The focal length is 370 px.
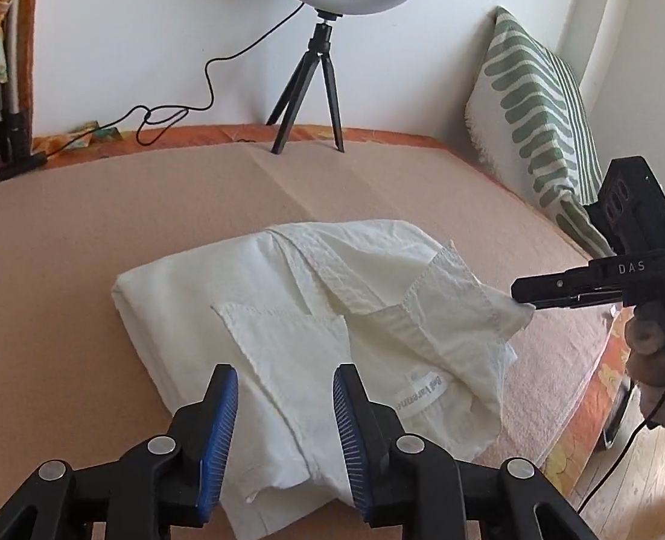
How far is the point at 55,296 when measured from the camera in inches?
8.64

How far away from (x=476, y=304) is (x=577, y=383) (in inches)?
7.47

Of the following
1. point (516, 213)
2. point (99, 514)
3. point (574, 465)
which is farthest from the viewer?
point (516, 213)

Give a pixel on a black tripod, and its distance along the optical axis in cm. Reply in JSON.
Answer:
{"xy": [299, 92], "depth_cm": 47.8}

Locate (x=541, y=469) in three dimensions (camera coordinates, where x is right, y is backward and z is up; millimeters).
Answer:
(165, -220, -147)

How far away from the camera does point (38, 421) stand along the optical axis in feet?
0.495

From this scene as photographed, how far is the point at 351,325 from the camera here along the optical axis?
23.2 cm

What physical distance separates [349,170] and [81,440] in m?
0.469

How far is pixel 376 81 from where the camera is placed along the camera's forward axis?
671 mm

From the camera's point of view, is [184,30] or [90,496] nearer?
[90,496]

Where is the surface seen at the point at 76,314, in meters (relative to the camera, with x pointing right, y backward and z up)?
(-0.178, -0.215, -0.031)

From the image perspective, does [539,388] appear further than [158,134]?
No

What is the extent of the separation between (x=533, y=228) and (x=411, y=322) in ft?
1.650

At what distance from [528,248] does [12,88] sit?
0.737 meters

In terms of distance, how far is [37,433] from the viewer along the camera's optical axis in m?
0.146

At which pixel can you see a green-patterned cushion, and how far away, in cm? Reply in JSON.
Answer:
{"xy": [534, 114], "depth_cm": 73.4}

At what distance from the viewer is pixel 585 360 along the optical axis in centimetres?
34.8

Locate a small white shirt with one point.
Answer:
(293, 325)

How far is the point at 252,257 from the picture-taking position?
9.39 inches

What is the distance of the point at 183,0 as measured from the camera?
1.227 feet
